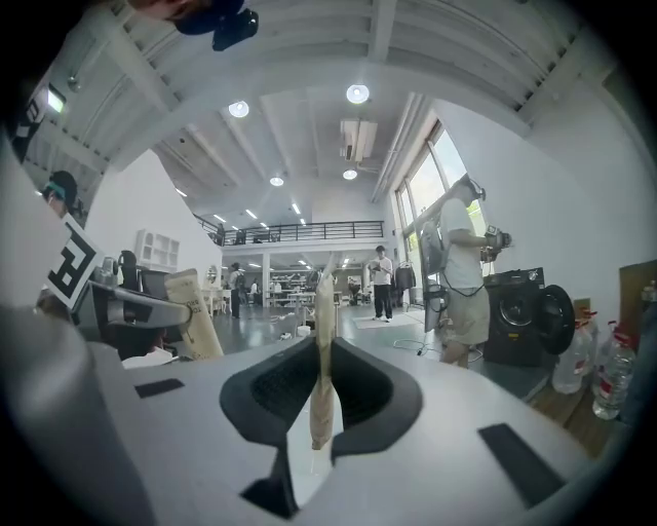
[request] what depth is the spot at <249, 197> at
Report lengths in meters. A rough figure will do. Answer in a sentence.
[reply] As far as I can tell, the spot at <249, 197> is 6.6 meters from the camera.
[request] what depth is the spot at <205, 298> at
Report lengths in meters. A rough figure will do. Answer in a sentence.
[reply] As far as I can tell, the spot at <205, 298> is 3.4 meters from the camera.
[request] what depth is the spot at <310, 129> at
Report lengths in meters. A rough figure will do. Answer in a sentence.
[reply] As far as I can tell, the spot at <310, 129> is 4.1 meters from the camera.
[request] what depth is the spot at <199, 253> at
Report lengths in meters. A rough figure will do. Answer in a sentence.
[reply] As far as I can tell, the spot at <199, 253> is 3.5 meters from the camera.
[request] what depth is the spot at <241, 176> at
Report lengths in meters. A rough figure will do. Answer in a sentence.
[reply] As far as I can tell, the spot at <241, 176> is 5.7 meters from the camera.
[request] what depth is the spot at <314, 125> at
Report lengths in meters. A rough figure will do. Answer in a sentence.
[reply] As far as I can tell, the spot at <314, 125> is 3.8 meters from the camera.
